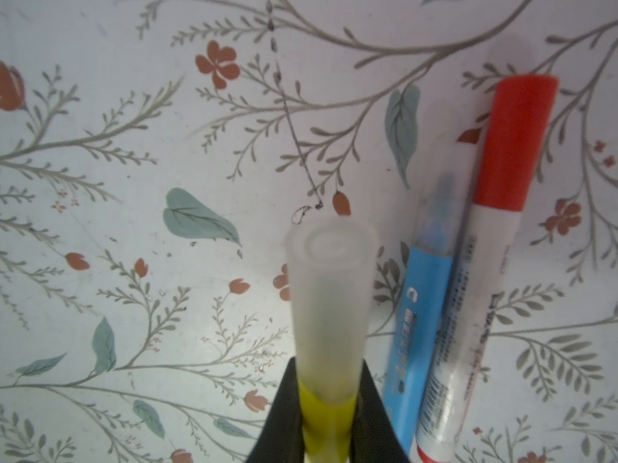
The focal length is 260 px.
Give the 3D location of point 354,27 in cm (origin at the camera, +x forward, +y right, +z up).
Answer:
(8.5, 1.6, 6.5)

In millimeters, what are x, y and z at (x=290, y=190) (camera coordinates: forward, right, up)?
(101, -7, 15)

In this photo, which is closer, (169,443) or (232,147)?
(232,147)

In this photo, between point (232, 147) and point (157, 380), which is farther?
point (157, 380)

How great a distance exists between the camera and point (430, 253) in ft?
0.287

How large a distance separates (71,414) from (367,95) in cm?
19.7

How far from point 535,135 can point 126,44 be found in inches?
5.49

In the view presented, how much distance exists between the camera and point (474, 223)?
84 millimetres

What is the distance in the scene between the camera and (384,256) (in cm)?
10.2

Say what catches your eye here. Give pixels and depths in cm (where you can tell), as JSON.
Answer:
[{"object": "red cap", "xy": [515, 140], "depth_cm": 7.5}, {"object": "translucent cap", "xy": [331, 288]}, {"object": "yellow pen", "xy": [327, 421]}, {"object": "white pen", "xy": [477, 281], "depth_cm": 8.6}, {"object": "blue pen", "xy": [413, 320], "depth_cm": 9.4}]

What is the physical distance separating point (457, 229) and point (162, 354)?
13.5 centimetres

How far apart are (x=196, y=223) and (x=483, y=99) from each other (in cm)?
11.6

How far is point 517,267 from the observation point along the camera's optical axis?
9.8 centimetres

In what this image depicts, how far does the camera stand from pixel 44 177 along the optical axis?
0.110 metres

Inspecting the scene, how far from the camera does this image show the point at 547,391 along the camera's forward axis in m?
0.110

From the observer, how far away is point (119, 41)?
95mm

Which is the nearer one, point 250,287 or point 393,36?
point 393,36

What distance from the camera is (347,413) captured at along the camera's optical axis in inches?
2.85
